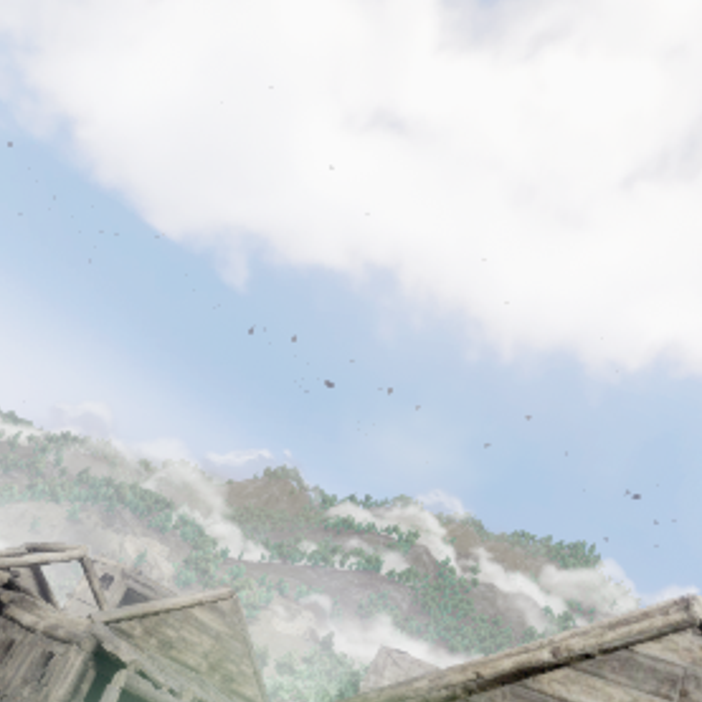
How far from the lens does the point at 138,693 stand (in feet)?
67.5

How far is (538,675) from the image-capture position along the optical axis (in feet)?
26.2

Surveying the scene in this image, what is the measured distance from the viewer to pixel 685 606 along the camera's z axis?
7.65 m

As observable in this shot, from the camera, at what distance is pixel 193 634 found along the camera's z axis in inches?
989

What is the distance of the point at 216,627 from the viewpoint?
25.8 metres

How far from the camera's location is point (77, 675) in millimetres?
21359
